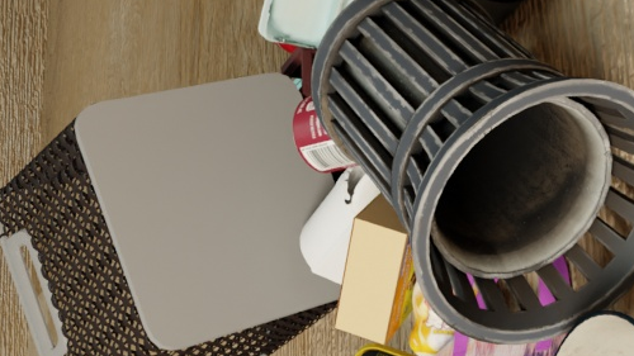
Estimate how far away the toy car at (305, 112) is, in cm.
111.9
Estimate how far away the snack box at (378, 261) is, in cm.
86.3
